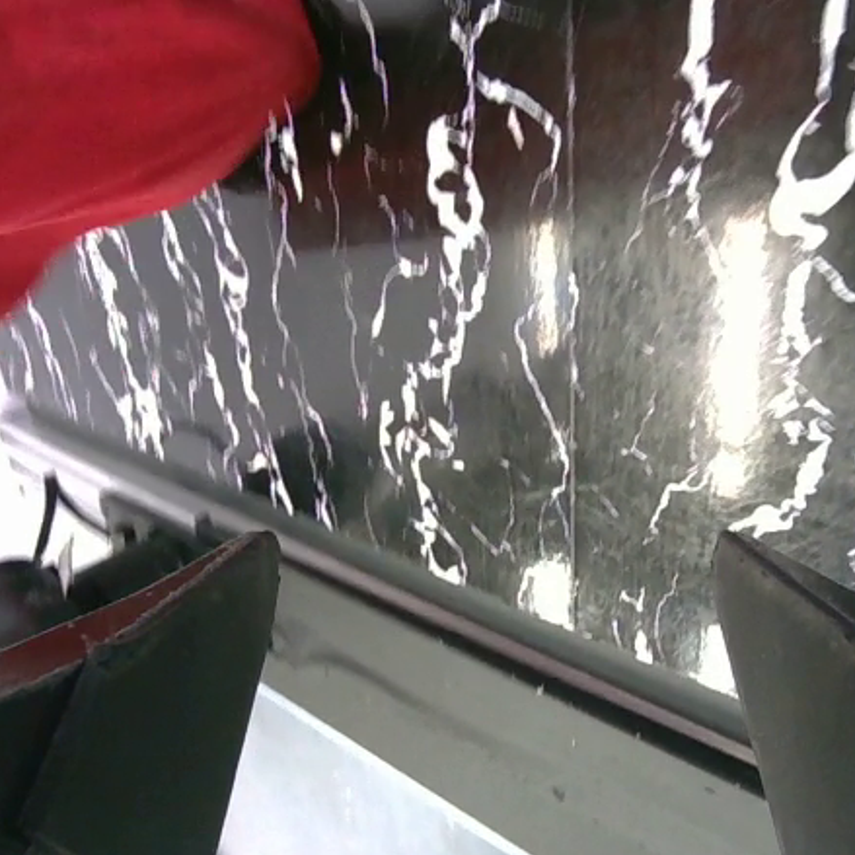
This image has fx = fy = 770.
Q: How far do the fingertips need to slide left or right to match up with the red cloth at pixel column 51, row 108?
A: Approximately 12.4 cm to the left.
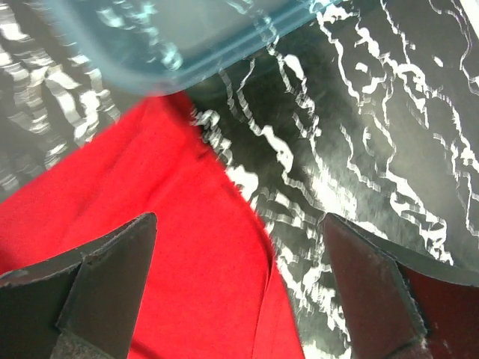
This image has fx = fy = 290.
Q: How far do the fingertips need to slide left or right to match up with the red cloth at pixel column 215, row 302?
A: Approximately 3.2 cm to the left.
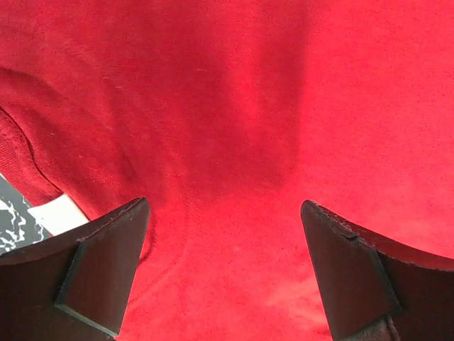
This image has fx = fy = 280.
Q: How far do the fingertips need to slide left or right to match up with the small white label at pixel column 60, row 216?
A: Approximately 9.7 cm to the left.
